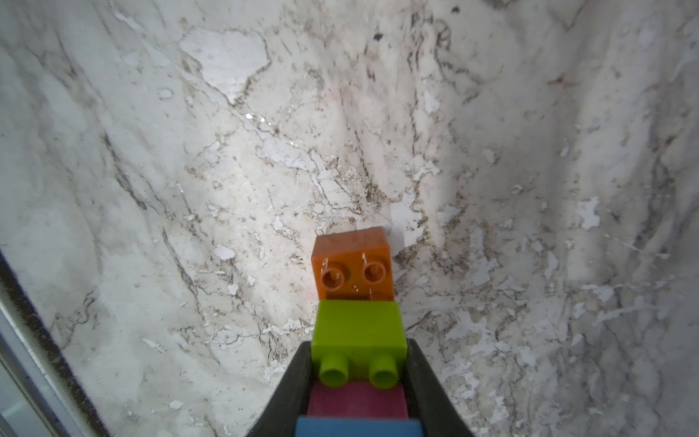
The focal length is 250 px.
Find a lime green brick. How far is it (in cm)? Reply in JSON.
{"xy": [360, 345], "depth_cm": 8.2}
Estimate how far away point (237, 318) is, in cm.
12.7
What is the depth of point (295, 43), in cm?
9.0
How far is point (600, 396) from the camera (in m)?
0.154
